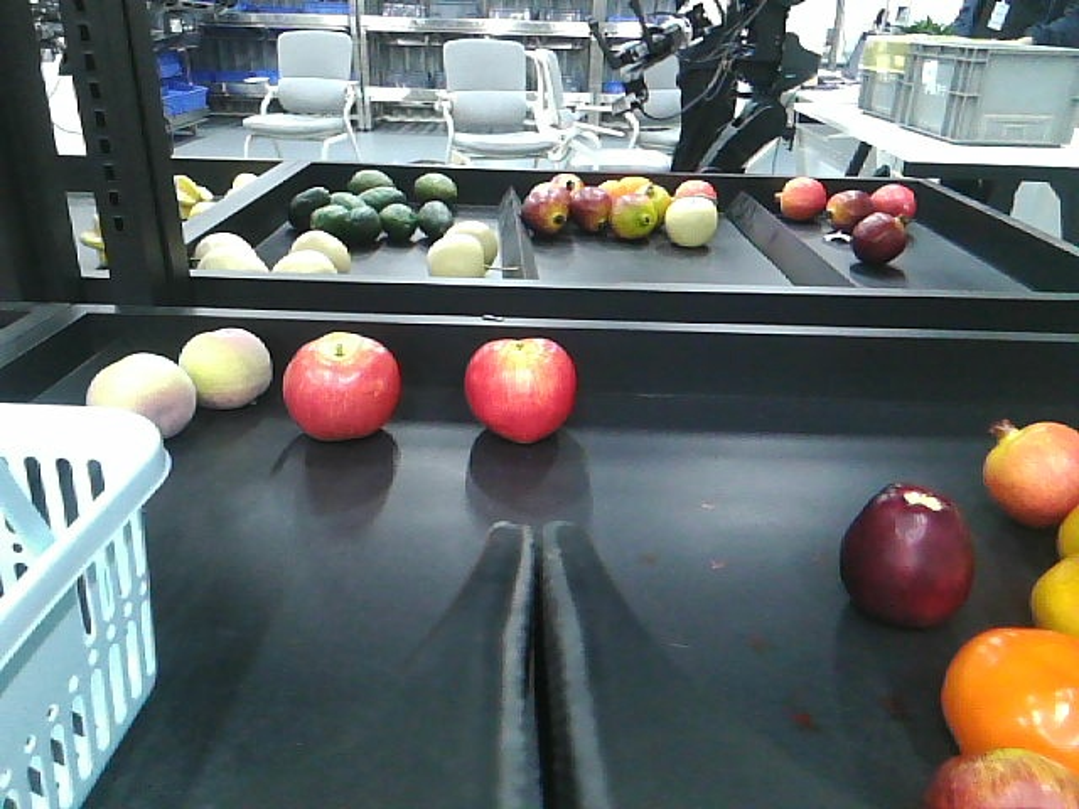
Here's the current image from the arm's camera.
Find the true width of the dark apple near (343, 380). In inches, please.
My estimate is 3.8 in.

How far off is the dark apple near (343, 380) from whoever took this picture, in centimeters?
Depth: 69.2 cm.

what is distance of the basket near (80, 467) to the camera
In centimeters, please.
Around 43.7 cm.

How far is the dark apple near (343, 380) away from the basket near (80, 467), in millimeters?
My estimate is 270 mm.

